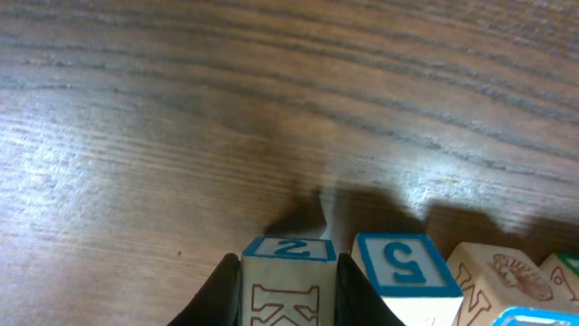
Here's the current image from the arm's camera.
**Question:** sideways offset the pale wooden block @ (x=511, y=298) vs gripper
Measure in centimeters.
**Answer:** 7.5 centimeters to the right, approximately.

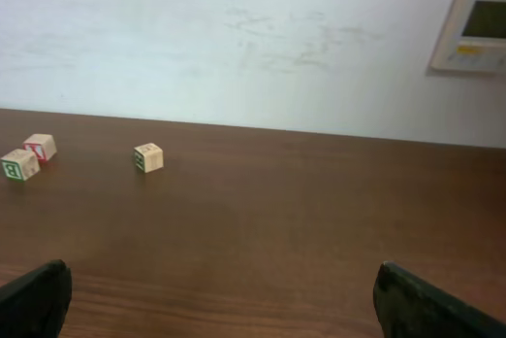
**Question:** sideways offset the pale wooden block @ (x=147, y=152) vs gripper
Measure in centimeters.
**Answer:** 10.8 centimeters to the left, approximately.

